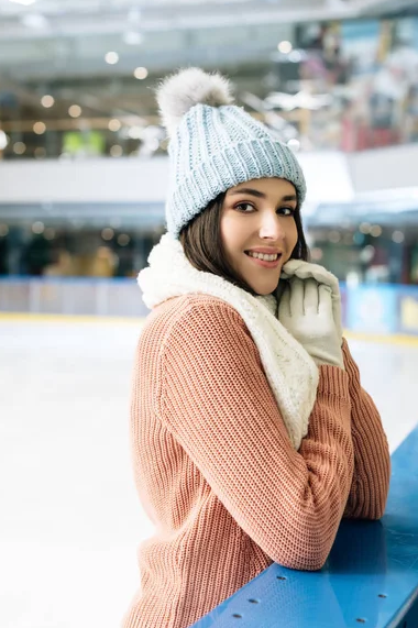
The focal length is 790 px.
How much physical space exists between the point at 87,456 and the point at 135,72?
15.6m

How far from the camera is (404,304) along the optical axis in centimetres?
1275

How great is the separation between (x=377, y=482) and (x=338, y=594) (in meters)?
0.35

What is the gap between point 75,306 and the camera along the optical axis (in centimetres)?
1623

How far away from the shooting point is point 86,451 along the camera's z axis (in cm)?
512

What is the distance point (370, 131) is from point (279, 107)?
2693mm

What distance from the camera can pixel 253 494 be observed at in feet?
3.82

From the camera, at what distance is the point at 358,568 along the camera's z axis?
1.29 metres

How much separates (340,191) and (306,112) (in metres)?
2.26

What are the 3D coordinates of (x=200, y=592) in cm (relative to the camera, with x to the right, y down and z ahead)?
(-1, 44, 124)

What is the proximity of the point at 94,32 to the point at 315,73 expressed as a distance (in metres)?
5.37

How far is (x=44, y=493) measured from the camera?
421cm

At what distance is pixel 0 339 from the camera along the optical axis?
12341 millimetres

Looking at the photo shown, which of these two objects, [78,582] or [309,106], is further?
[309,106]

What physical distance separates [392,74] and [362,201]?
253cm

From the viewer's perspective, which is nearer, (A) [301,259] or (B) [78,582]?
(A) [301,259]

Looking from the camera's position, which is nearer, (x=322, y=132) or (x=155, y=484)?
(x=155, y=484)

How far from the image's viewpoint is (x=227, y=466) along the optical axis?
3.83ft

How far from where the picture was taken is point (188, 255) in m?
1.37

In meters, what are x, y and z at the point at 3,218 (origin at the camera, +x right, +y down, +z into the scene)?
(-4.92, -2.29, 18.94)

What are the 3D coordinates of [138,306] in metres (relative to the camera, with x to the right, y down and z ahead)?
(-1.41, -0.15, 15.73)

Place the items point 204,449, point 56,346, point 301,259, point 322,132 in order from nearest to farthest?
1. point 204,449
2. point 301,259
3. point 56,346
4. point 322,132

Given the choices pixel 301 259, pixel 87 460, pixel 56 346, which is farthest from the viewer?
pixel 56 346
